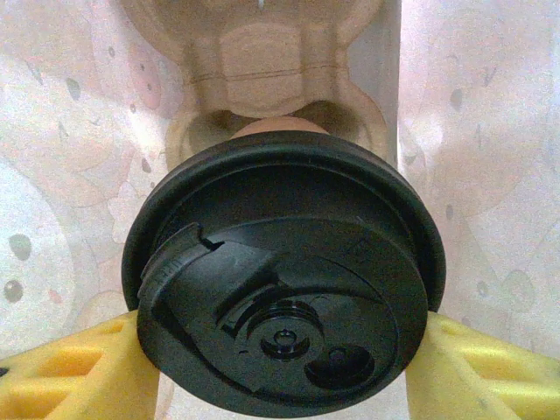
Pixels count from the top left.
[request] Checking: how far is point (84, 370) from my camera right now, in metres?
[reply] Approximately 0.071 metres.
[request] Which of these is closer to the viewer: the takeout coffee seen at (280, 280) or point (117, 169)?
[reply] The takeout coffee seen at (280, 280).
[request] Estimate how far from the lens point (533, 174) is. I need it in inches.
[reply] Approximately 3.4 inches.
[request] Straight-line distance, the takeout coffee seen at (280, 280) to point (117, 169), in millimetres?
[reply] Approximately 95 millimetres.
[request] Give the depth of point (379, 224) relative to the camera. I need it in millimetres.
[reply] Approximately 72 millimetres.
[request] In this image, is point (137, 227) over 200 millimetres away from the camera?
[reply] No.
